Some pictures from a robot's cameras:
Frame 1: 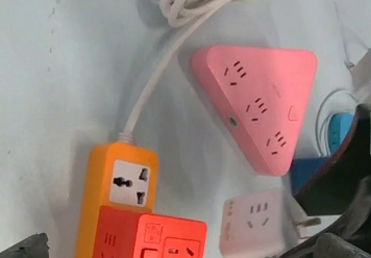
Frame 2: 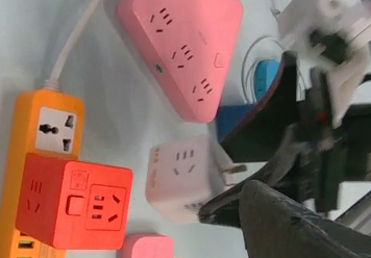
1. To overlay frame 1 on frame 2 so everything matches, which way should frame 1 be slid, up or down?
Up
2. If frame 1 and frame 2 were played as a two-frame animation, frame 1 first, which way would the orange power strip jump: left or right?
Left
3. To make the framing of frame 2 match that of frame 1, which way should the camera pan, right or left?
Left
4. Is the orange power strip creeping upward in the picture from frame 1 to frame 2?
Yes
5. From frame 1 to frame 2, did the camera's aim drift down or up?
Down
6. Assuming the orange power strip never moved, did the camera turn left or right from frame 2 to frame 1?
Left
